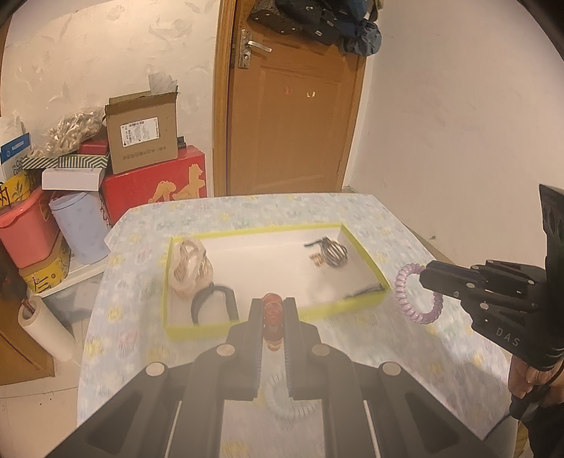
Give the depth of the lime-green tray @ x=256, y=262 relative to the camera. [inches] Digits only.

13.0

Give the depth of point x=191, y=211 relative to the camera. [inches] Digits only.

16.8

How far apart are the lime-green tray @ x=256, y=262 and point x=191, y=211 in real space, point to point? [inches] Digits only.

7.4

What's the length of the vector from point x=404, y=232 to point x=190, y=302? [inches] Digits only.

17.2

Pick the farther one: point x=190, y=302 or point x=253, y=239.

point x=253, y=239

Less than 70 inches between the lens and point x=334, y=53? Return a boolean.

true

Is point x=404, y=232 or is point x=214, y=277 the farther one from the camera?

point x=404, y=232

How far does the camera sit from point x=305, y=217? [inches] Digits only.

17.7

